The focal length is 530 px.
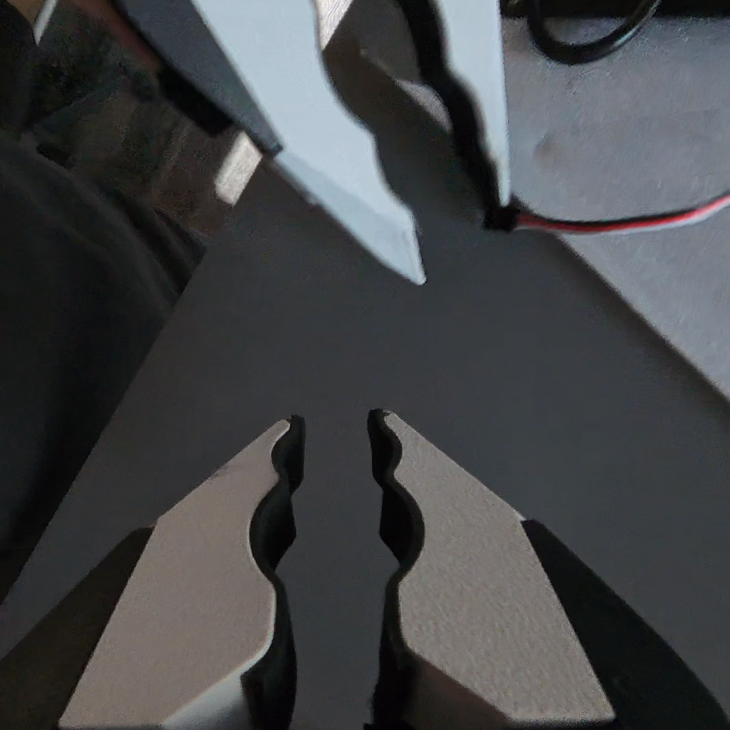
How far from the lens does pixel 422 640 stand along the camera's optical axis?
0.07 metres

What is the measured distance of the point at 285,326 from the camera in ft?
0.73

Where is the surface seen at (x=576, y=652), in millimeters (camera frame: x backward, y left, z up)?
(-67, -29, -39)

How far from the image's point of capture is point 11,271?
25.8cm

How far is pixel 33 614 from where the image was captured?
0.24m

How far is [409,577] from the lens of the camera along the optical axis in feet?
0.26

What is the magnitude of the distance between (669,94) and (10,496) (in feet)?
1.07

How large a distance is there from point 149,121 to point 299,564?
1.89m

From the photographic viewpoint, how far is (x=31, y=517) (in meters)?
0.28

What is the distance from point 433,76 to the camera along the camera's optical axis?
0.17 metres

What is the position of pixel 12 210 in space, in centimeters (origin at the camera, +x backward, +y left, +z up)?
(-26.8, 17.0, 7.0)

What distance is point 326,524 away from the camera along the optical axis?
0.20 metres

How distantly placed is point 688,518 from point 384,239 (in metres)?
0.13

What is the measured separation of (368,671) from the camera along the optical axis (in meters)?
0.18

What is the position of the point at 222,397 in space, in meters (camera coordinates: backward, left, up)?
(-0.228, 0.062, -0.017)
